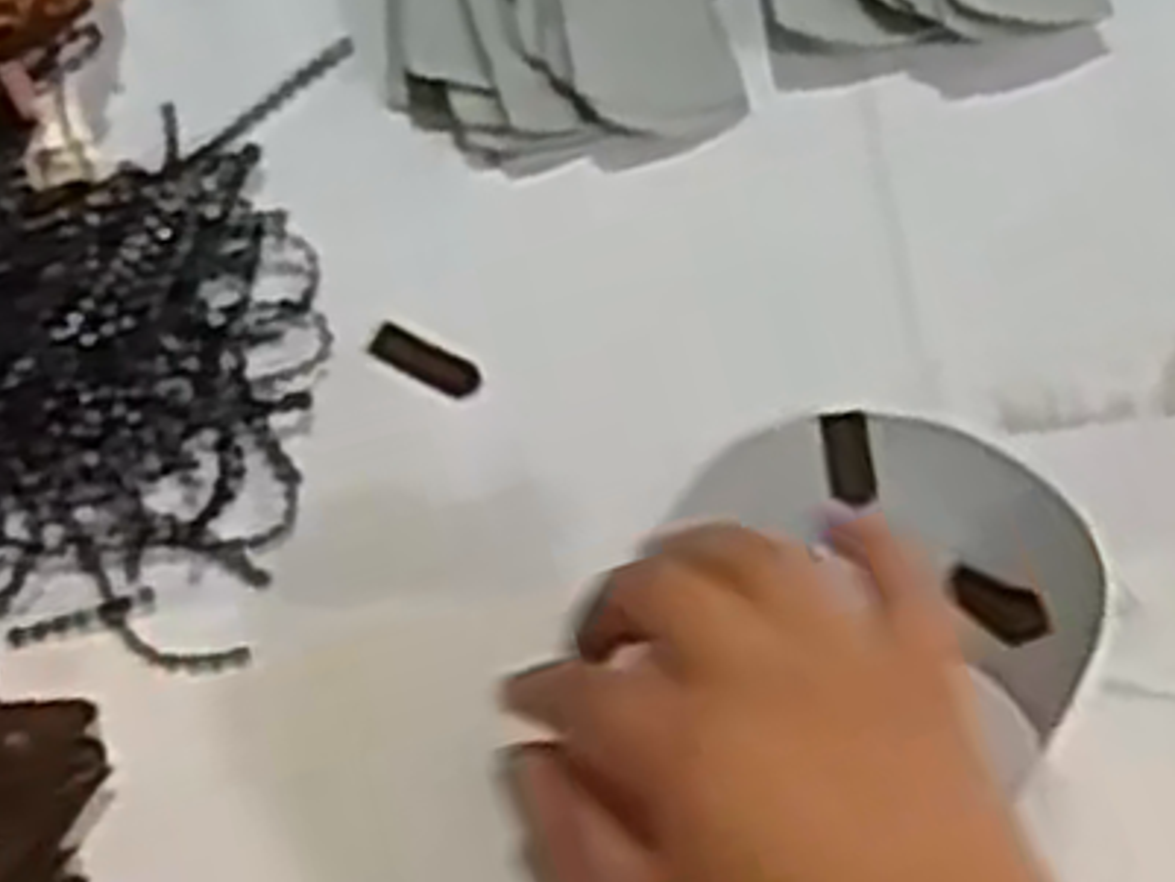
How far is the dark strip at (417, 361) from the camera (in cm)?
54.9
